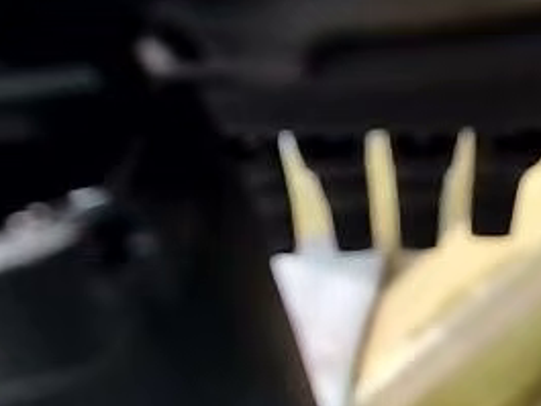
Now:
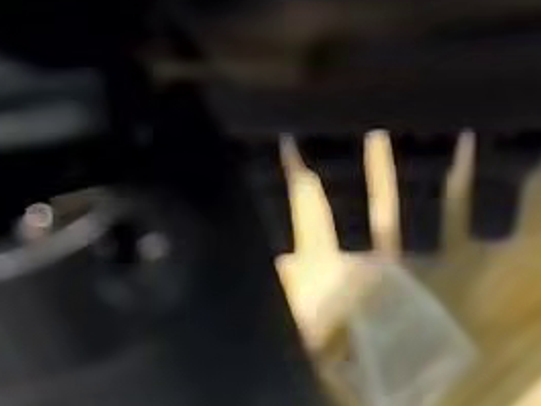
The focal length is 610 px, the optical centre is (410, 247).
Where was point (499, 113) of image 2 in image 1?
on the gripper
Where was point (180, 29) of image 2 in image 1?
on the gripper
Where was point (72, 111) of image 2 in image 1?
on the gripper
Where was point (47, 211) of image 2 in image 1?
on the gripper
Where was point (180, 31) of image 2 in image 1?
on the gripper
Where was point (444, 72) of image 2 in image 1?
on the gripper
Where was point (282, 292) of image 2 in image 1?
on the gripper
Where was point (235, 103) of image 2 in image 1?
on the gripper
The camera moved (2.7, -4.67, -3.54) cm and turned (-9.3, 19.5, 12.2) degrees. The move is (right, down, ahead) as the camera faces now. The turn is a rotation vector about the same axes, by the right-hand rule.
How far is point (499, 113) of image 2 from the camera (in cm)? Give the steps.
Same point in image 1: it moves with the camera, so can't triangulate
Depth ≈ 6.9 cm
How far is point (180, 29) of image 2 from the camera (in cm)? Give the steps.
Same point in image 1: it moves with the camera, so can't triangulate
Depth ≈ 5.3 cm
